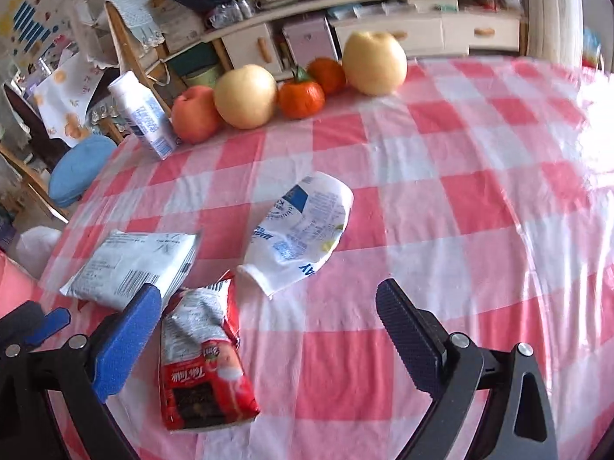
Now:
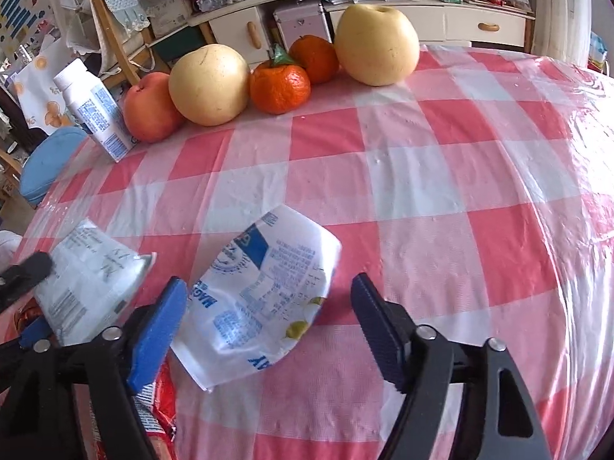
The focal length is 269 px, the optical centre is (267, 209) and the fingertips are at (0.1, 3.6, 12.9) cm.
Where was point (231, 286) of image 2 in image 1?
[282, 226]
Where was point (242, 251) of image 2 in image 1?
[288, 203]
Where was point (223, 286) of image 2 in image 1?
[276, 228]
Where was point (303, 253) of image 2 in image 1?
[331, 197]
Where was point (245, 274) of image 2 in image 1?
[291, 217]
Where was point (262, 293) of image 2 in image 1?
[304, 227]
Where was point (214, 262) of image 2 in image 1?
[268, 214]
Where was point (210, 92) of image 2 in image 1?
[249, 102]
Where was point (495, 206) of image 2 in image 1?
[461, 172]
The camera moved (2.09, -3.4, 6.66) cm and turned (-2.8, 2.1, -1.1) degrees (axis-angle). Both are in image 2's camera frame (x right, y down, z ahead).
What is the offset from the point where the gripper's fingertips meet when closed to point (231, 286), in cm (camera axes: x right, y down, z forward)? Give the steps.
Same point in image 1: (282, 226)
Lens distortion: small
Without the rotation = (282, 226) rotated by (2.8, -2.1, 1.1) degrees = (272, 213)
Shift in y = 213 − 286 = -73 px
Pixels from centre = 213 − 209 = 4 px
Depth = (focal length × move down − pixels from centre × move ahead) / shift = (269 × (-3.4) − 4 × 6.66) / (-73) = (-914.6 − 26.64) / (-73) = -941.24 / (-73) = 12.9 cm
Right of the camera = (x − centre x) × depth / focal length = (231 − 267) × 12.9 / 269 = -1.7 cm
Down from the camera = (y − centre y) × depth / focal length = (286 − 209) × 12.9 / 269 = 3.7 cm
Offset = (right, down, depth) − fingertips = (-1.7, 3.7, 12.9) − (0.1, 3.6, 12.9) = (-1.8, 0.1, 0.0) cm
Would closing now pinch that exact spot? yes
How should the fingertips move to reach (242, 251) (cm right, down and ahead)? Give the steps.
Same point in image 1: (288, 203)
Lens distortion: small
Without the rotation = (288, 203) rotated by (2.8, -2.1, 1.1) degrees = (278, 190)
Shift in y = 190 − 251 = -61 px
Pixels from centre = 190 − 209 = -19 px
Depth = (focal length × move down − pixels from centre × move ahead) / shift = (269 × (-3.4) − (-19) × 6.66) / (-61) = (-914.6 − (-126.54)) / (-61) = -788.06 / (-61) = 12.9 cm
Right of the camera = (x − centre x) × depth / focal length = (242 − 267) × 12.9 / 269 = -1.2 cm
Down from the camera = (y − centre y) × depth / focal length = (251 − 209) × 12.9 / 269 = 2.0 cm
Offset = (right, down, depth) − fingertips = (-1.2, 2.0, 12.9) − (0.1, 3.6, 12.9) = (-1.3, -1.6, 0.0) cm
Would closing now pinch that exact spot? maybe
